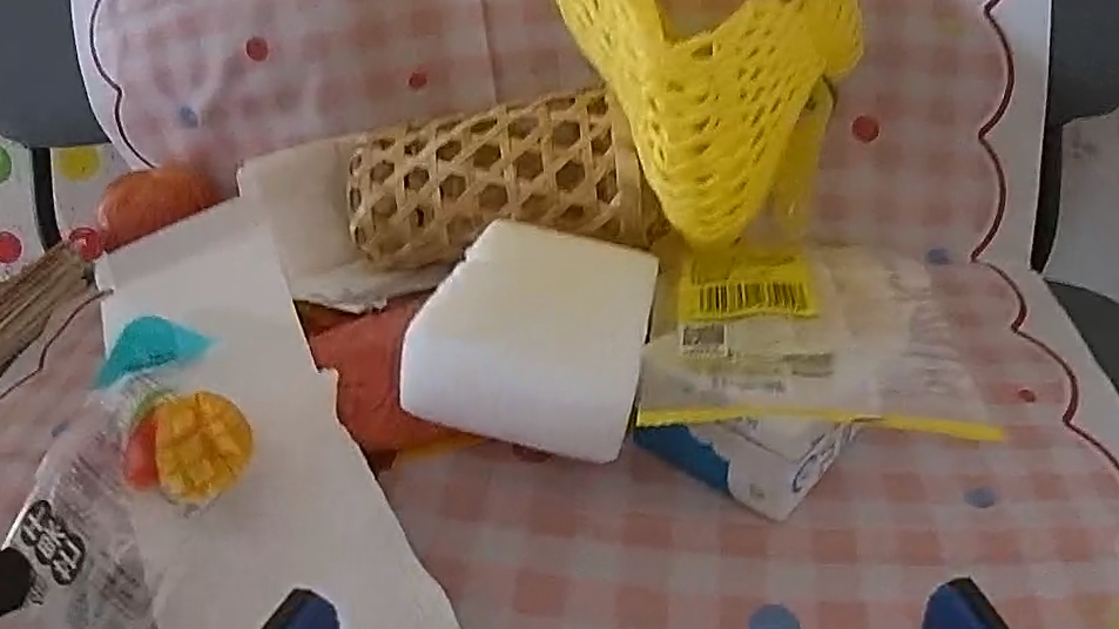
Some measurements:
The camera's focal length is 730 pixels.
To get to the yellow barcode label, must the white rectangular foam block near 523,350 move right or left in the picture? right
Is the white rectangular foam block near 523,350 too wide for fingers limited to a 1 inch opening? Yes
